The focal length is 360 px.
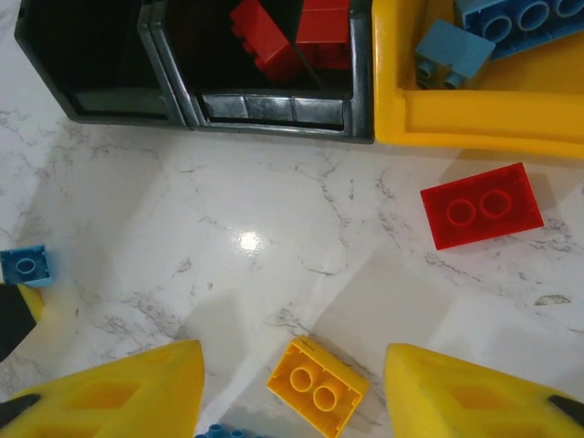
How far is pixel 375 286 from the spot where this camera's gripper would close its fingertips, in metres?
0.127

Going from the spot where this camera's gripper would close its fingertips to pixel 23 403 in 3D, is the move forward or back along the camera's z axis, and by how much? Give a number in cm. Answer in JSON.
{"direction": "back", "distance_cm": 3.2}

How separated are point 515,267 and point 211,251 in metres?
0.187

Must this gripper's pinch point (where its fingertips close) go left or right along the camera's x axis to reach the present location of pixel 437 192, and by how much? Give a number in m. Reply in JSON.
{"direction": "right", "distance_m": 0.074}

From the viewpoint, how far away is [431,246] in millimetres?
202

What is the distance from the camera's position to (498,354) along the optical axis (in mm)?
184

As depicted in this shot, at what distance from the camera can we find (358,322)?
21.2cm

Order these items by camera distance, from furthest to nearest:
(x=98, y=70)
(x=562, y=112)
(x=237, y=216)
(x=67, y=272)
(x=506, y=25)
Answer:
(x=67, y=272)
(x=98, y=70)
(x=237, y=216)
(x=506, y=25)
(x=562, y=112)

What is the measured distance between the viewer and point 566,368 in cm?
17.3

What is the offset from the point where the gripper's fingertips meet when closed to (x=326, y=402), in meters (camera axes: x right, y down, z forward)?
(0.018, 0.063, 0.101)

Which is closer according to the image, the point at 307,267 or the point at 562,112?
the point at 562,112

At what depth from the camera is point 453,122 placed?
6.61 inches

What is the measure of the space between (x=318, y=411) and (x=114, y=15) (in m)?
0.331

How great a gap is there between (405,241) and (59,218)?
297 mm

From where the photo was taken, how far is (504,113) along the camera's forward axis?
6.20 inches

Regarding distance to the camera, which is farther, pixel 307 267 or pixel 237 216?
pixel 237 216

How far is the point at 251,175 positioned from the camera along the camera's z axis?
25.0 cm

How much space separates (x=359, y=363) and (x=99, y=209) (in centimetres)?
24.2

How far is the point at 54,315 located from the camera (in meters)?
0.309

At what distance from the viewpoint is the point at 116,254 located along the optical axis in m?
0.290

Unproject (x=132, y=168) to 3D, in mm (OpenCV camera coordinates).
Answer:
(-130, -44, 293)

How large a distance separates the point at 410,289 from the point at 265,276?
92 mm

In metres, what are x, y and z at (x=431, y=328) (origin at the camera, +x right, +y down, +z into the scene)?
(0.077, 0.058, 0.197)

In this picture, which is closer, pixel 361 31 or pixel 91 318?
pixel 361 31

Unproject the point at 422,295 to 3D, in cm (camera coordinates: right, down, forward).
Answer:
(7.3, 4.1, 20.1)

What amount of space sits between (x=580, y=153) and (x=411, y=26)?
0.094m

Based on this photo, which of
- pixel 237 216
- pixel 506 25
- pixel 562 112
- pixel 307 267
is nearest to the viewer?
pixel 562 112
